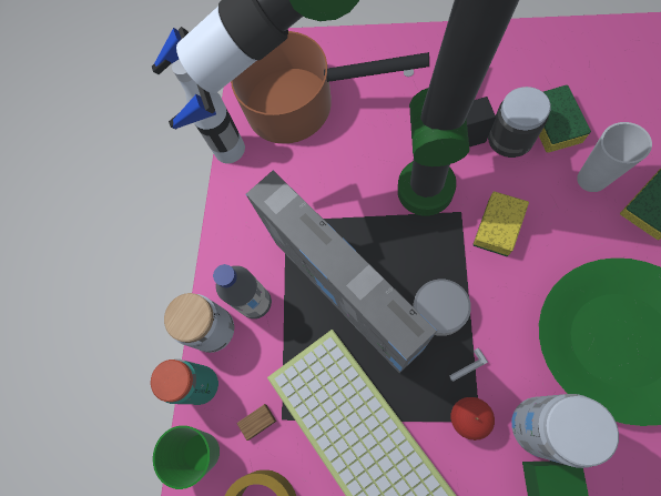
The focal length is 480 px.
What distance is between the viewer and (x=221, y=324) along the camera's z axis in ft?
2.37

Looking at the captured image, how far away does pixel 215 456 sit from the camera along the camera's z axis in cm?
69.7

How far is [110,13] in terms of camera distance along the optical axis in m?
2.16

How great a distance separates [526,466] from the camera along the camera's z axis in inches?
26.49

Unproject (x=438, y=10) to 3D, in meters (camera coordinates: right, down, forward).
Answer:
(0.423, -0.935, 1.977)

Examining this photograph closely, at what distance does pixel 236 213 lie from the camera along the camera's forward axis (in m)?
0.86

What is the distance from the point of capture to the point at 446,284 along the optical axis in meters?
0.75

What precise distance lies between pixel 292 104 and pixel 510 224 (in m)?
0.45

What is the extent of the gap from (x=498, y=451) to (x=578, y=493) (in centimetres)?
11.0

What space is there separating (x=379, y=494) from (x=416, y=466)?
0.07 metres

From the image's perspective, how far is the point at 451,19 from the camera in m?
0.48

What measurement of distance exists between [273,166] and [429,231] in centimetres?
30.6

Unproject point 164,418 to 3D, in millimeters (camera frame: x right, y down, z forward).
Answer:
(-560, 576, 1556)

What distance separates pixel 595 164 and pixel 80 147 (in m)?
1.89

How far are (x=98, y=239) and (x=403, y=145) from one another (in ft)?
4.56

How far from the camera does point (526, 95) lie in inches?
30.37

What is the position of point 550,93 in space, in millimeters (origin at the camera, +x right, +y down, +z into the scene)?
(366, -257, 840)

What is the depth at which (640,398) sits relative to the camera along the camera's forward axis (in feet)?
2.29
